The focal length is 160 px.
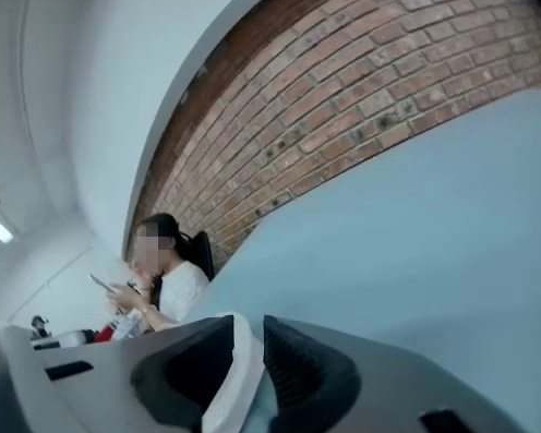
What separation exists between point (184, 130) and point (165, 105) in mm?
168

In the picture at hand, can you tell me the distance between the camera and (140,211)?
1.294 metres

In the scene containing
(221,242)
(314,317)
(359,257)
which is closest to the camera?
(314,317)

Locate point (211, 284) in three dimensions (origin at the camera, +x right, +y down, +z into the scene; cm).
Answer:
(-17.4, 19.9, 43.9)

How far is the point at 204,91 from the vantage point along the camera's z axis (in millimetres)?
607

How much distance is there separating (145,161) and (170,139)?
0.752 feet

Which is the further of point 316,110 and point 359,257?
point 316,110

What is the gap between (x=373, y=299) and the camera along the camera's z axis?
0.440 feet

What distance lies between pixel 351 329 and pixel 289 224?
36.2 centimetres

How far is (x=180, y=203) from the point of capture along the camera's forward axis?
100.8 cm

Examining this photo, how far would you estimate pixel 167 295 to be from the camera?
0.535 meters

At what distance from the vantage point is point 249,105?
589 millimetres

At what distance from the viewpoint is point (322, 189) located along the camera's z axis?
0.572 meters

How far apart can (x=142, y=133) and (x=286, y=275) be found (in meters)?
0.947

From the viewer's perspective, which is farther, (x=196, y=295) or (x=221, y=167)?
(x=221, y=167)

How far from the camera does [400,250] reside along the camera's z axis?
0.161 m

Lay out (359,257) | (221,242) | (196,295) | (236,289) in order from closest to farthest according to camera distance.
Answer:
(359,257), (236,289), (196,295), (221,242)

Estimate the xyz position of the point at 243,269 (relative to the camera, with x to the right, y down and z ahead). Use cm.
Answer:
(-6.5, 13.1, 38.7)

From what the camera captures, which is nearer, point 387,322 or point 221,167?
point 387,322

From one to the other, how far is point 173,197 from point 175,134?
1.400 ft

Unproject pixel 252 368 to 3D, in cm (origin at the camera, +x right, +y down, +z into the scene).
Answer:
(-1.2, 13.5, 11.1)

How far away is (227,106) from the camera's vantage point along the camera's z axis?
61.5 centimetres

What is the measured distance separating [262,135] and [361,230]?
1.784 feet
